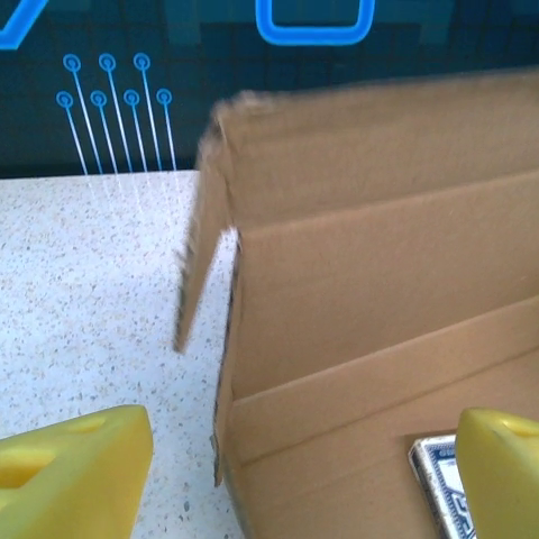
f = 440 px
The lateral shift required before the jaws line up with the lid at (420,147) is 1.2 inches to the right.
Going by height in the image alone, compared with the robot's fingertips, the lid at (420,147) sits higher.
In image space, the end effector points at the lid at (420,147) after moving up.
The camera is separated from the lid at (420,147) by 4.6 inches.
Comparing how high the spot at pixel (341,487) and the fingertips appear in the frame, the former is lower.
